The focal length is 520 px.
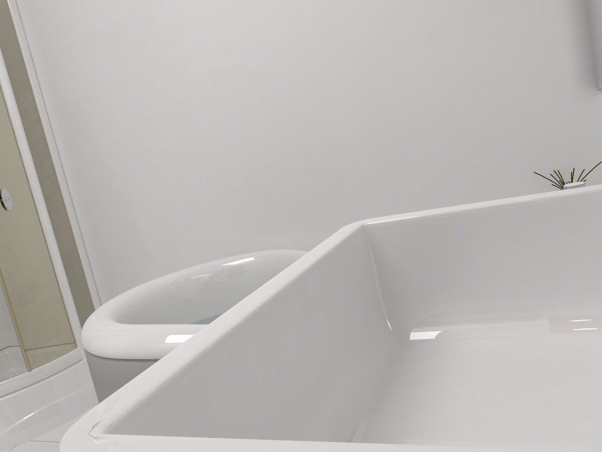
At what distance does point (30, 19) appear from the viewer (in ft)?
8.76

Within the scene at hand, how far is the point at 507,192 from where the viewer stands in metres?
1.99

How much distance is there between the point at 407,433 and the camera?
0.59 metres

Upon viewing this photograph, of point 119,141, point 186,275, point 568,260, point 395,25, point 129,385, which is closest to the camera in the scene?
point 129,385

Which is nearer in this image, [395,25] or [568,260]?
[568,260]

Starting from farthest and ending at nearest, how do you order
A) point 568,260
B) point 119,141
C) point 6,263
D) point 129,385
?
point 119,141 → point 6,263 → point 568,260 → point 129,385

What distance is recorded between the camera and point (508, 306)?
0.78 meters

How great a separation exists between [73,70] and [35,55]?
0.84ft

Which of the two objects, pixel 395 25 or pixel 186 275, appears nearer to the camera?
pixel 395 25

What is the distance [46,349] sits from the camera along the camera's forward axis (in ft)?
8.36

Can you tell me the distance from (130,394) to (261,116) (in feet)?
6.68

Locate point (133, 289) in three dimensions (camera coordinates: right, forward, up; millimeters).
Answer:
(-673, 2099, -257)

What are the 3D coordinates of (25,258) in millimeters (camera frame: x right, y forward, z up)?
(-1326, 2509, -157)

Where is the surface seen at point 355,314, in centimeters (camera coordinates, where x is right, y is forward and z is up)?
(8, 75, -13)

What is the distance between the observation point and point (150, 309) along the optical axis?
2091 millimetres

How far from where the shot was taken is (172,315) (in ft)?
7.14

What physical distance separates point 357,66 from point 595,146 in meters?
0.93

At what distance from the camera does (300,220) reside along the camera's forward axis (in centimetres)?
234

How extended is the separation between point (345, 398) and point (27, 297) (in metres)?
2.31

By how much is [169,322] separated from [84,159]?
1.11 meters

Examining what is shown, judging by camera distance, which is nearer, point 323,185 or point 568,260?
point 568,260

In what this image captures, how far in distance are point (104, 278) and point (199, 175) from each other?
883 mm

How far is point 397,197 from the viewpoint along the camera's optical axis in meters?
2.15
